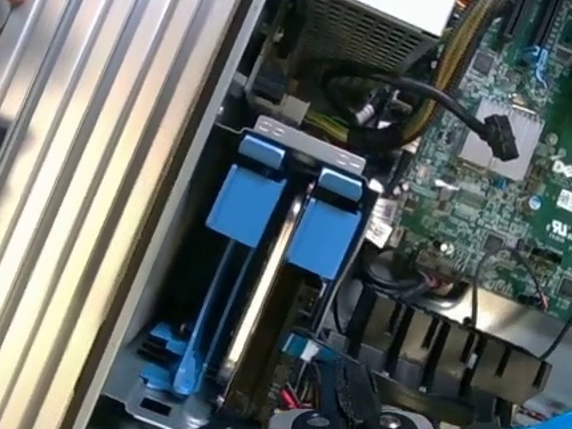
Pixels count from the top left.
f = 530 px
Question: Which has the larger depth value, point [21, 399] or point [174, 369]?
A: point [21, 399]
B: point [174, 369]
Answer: A: point [21, 399]

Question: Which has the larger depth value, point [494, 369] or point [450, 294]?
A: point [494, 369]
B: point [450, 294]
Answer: B: point [450, 294]

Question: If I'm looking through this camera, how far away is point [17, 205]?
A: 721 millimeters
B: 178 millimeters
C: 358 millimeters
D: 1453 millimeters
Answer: C: 358 millimeters

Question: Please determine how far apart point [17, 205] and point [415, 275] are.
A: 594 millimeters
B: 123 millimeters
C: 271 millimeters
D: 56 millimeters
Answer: C: 271 millimeters

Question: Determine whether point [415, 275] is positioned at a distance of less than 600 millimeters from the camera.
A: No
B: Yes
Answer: B: Yes

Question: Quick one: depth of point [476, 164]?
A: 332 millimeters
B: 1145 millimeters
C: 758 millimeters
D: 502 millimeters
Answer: A: 332 millimeters

